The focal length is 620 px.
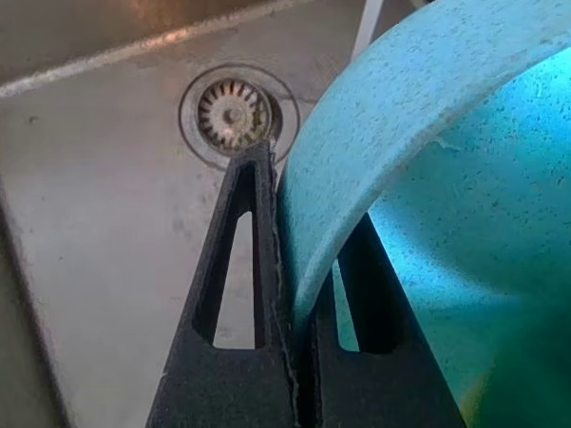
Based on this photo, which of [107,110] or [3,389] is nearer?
[3,389]

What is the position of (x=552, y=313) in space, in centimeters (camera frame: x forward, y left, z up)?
(19.6, -7.9, -3.0)

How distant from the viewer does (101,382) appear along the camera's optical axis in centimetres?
50.2

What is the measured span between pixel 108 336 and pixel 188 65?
28.6 cm

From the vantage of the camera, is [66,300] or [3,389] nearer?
[3,389]

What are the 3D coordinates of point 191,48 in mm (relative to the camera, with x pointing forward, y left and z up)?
(630, 101, 174)

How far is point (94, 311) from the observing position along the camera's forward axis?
1.714 feet

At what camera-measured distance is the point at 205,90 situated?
62.1 cm

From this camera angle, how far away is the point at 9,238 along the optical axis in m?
0.520

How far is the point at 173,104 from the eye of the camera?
1.997ft

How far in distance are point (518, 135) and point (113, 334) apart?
0.422m

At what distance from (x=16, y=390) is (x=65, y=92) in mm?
313

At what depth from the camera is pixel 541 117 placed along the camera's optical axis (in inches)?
6.90

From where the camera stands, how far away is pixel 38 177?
55.0 cm

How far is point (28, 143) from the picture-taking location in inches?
22.00

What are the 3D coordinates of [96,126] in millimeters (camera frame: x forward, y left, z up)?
(582, 187, 86)

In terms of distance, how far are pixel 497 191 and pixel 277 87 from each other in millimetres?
475

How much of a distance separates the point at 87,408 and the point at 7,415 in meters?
0.152

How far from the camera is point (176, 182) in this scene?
1.912 ft

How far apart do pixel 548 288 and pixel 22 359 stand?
0.359 m
